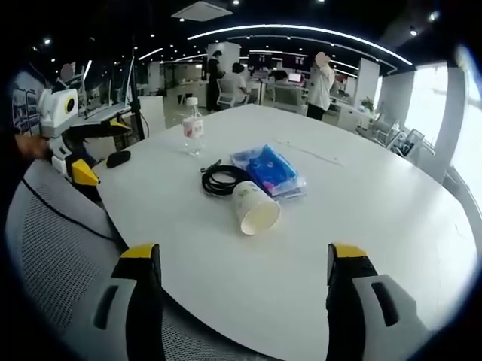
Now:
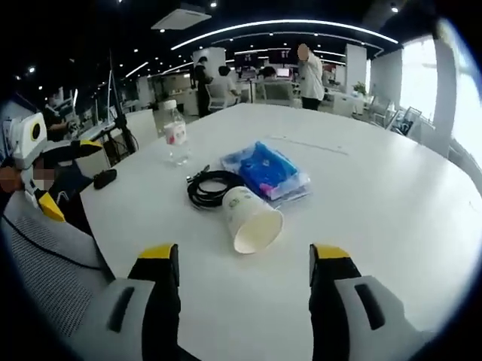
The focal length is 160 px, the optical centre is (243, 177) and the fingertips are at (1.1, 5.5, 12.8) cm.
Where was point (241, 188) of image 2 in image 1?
[249, 182]
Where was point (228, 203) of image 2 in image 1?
[239, 193]
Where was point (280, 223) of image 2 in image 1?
[278, 213]
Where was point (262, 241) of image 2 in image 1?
[262, 226]
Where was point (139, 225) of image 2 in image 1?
[153, 204]
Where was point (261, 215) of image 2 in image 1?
[264, 205]
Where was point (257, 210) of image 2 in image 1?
[261, 200]
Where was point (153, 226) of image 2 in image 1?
[167, 206]
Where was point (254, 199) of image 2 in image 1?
[259, 192]
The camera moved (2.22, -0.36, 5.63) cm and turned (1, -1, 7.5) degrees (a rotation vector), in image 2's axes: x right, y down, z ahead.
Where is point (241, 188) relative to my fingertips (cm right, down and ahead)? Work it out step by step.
In image 1: (249, 182)
Lens distortion: small
Without the rotation = (249, 182) rotated by (-1, 1, -7.5) degrees = (253, 184)
Parallax in x = 253 - 241 = 12 px
Pixels from centre = 253 - 243 = 10 px
Depth = (focal length * move right - pixels from centre * move ahead) / parallax = (160 * 2.22 - 10 * 5.63) / 12 = (355.2 - 56.3) / 12 = 298.9 / 12 = 24.9 cm
Right of the camera = (x - centre x) * depth / focal length = (241 - 243) * 24.9 / 160 = -0.3 cm
Down from the camera = (y - centre y) * depth / focal length = (188 - 177) * 24.9 / 160 = 1.7 cm
Offset = (right, down, depth) - fingertips = (-0.3, 1.7, 24.9) - (1.1, 5.5, 12.8) = (-1.4, -3.8, 12.1) cm
Between the fingers? no
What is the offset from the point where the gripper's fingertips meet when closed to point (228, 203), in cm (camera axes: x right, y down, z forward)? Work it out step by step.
In image 1: (239, 193)
Lens distortion: small
Without the rotation = (239, 193) rotated by (-1, 1, -7.5) degrees = (244, 196)
Parallax in x = 244 - 228 = 16 px
Pixels from centre = 244 - 243 = 1 px
Depth = (focal length * move right - pixels from centre * move ahead) / parallax = (160 * 2.22 - 1 * 5.63) / 16 = (355.2 - 5.63) / 16 = 349.57 / 16 = 21.8 cm
Right of the camera = (x - centre x) * depth / focal length = (228 - 243) * 21.8 / 160 = -2.0 cm
Down from the camera = (y - centre y) * depth / focal length = (203 - 177) * 21.8 / 160 = 3.5 cm
Offset = (right, down, depth) - fingertips = (-2.0, 3.5, 21.8) - (1.1, 5.5, 12.8) = (-3.1, -2.0, 9.0) cm
Between the fingers? no
